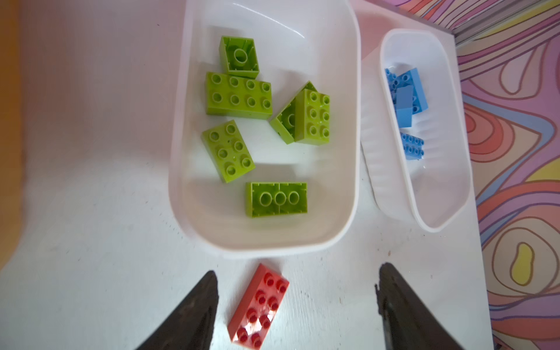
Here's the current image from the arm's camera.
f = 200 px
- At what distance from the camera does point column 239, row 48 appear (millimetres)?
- 191mm.
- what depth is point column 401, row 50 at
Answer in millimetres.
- 292mm.
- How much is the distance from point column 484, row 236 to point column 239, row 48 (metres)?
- 0.683m.
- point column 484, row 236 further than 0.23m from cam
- Yes.
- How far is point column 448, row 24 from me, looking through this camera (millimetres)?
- 461mm.
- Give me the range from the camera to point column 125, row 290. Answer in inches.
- 6.3in.
